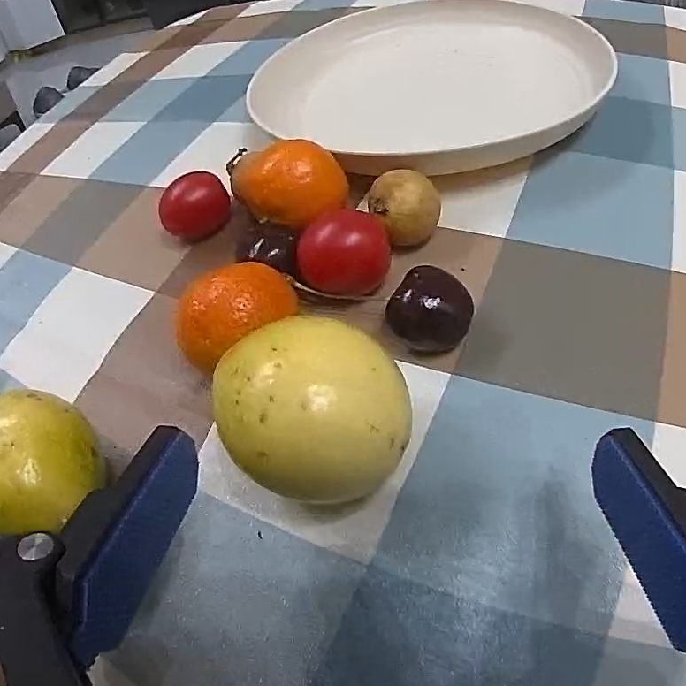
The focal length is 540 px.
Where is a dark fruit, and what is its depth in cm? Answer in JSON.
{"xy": [430, 308], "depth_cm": 16.3}
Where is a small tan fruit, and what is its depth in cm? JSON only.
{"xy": [405, 197], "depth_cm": 19.3}
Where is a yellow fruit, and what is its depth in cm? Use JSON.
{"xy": [312, 408], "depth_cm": 11.6}
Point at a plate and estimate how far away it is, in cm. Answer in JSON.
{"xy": [439, 86], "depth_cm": 29.1}
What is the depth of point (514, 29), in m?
0.32
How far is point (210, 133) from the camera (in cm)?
30.4
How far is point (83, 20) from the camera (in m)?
2.25
